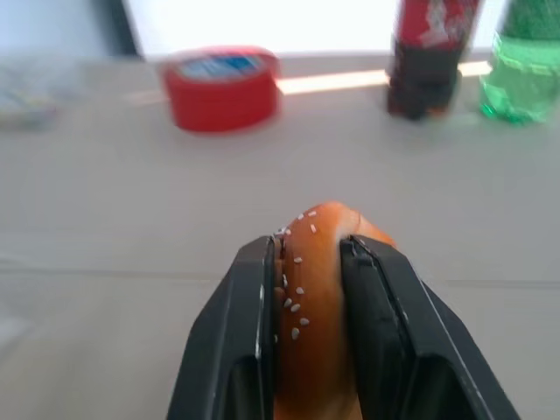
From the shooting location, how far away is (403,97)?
0.295 metres

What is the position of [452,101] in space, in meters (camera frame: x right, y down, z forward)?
(0.163, -0.102, 0.312)

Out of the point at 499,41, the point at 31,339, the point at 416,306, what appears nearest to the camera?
the point at 416,306

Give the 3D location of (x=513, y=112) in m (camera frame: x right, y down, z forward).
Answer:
(0.203, -0.086, 0.289)

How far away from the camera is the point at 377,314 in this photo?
0.062m

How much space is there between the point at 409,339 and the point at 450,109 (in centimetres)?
31.6

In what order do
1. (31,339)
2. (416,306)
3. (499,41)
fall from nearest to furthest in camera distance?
(416,306), (31,339), (499,41)

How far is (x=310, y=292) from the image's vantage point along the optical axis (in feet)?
0.245

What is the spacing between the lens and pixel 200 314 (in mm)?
65

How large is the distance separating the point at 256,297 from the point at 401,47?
10.80 inches

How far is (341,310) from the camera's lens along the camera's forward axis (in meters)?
0.073

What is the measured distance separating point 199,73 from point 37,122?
0.173 meters

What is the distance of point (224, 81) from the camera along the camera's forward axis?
28.5cm

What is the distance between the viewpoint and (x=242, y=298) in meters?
0.065

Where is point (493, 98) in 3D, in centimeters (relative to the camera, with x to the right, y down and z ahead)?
(18.7, -9.8, 29.1)

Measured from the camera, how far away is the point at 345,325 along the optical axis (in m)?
0.072

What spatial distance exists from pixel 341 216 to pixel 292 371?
0.041 metres

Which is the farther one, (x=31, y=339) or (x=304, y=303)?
(x=31, y=339)

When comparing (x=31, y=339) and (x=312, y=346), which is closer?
(x=312, y=346)

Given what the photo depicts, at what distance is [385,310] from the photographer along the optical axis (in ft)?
0.205

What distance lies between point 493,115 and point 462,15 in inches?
3.81

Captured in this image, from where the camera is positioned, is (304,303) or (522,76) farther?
(522,76)
